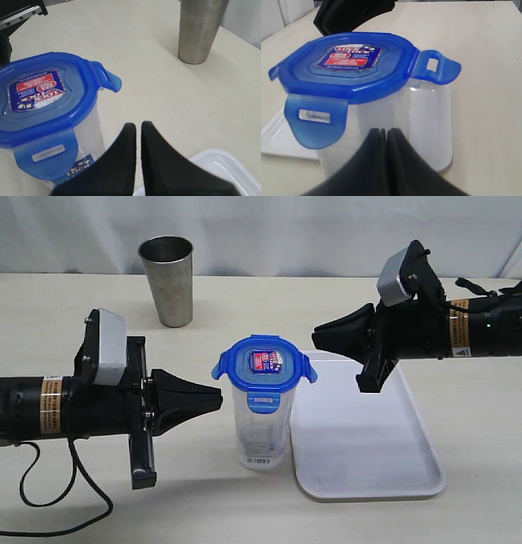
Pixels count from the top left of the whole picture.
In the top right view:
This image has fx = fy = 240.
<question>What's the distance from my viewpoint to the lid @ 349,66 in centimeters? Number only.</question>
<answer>14.8</answer>
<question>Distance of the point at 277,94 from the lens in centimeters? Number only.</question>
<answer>44.9</answer>
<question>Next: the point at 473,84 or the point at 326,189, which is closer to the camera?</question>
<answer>point at 326,189</answer>
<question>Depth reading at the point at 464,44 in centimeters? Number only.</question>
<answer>56.5</answer>
